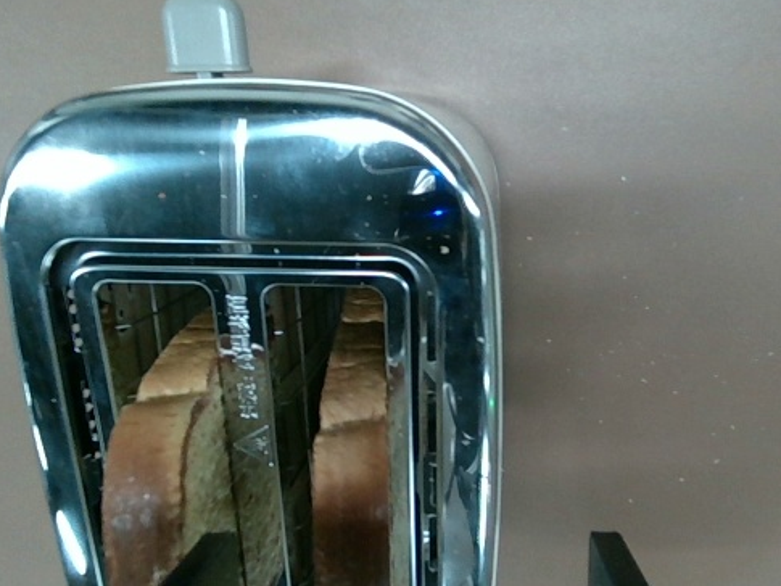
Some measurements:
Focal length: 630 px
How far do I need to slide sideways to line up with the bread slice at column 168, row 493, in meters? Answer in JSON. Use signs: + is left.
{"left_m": 0.061}
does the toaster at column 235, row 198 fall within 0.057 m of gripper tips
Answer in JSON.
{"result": false}
